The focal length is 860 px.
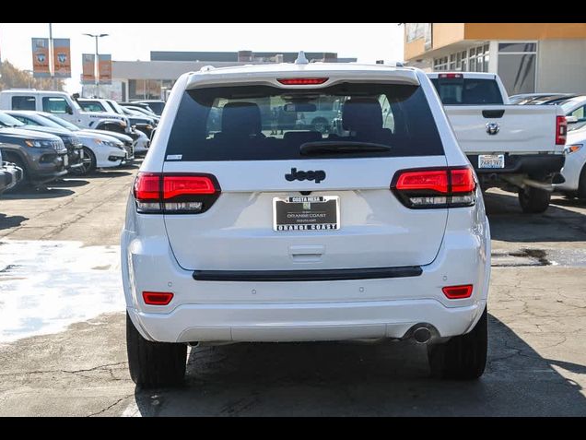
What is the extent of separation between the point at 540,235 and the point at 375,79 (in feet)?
21.4

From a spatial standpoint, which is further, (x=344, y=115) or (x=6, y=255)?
(x=6, y=255)

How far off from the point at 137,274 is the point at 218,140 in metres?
0.77

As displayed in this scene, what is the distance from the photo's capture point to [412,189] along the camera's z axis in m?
4.13

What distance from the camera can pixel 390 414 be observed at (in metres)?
4.38

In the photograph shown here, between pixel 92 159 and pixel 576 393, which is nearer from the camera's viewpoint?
pixel 576 393

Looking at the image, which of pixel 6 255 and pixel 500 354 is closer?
pixel 500 354

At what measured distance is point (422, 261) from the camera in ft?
13.6

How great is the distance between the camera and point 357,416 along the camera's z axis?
4.35m

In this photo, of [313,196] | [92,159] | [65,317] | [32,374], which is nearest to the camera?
[313,196]

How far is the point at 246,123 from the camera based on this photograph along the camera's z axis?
4348 millimetres

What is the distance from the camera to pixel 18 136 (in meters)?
15.6

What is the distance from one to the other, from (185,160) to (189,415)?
131cm

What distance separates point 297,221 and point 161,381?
1.33 metres

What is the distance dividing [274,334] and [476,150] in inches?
291

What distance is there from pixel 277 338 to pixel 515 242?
6.29 m

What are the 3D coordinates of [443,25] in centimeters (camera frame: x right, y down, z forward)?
(593, -765, 3388)

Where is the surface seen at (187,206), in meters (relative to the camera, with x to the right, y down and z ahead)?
(-0.51, -0.07, 4.14)

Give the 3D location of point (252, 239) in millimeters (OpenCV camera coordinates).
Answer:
(-190, 92, 4090)

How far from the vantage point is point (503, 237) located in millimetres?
10195

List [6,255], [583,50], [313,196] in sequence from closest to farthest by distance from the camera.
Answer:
1. [313,196]
2. [6,255]
3. [583,50]

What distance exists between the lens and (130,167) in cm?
2355

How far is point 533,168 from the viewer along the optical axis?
11.0 m
